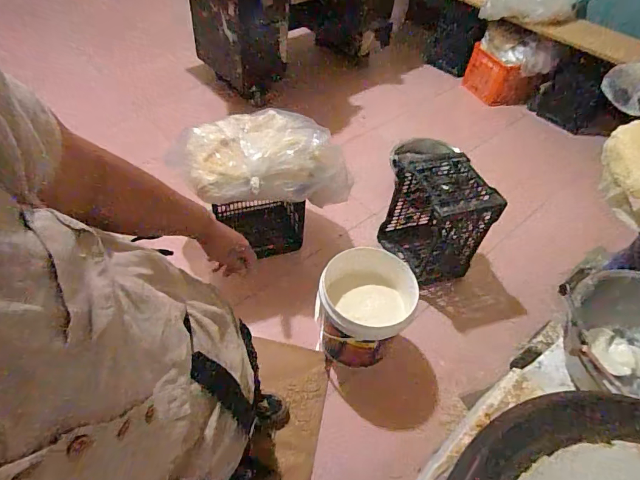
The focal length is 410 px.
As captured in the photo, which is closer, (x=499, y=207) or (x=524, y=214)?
(x=499, y=207)

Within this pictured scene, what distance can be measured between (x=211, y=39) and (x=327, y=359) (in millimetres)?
2021

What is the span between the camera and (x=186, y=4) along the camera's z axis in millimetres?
2444

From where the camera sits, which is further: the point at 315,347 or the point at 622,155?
the point at 315,347

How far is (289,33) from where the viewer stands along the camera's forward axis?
2.607 metres

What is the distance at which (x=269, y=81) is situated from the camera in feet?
8.929

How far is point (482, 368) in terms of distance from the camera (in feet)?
4.987

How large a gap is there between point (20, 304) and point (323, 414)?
1.306m

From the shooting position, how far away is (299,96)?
2795 mm

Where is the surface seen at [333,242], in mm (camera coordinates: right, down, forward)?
(64, 10, 1844)

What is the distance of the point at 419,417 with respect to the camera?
134.4 centimetres

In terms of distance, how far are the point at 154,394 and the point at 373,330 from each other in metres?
0.940

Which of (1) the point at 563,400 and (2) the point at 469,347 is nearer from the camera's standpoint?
(1) the point at 563,400

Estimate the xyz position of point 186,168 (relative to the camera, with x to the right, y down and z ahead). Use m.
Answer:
(-0.442, -0.237, 1.347)

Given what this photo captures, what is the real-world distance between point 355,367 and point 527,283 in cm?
95.9

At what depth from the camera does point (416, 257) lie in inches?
70.54

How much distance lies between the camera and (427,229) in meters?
1.759

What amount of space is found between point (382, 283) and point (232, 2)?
6.031ft

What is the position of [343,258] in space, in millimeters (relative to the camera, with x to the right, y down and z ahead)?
(82, 66, 1445)

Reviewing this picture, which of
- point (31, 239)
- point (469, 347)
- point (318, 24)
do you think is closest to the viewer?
point (31, 239)

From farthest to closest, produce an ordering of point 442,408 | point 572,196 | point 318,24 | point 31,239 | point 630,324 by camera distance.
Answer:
point 318,24, point 572,196, point 442,408, point 630,324, point 31,239

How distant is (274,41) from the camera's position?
2.628 m

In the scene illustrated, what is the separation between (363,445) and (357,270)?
563 mm
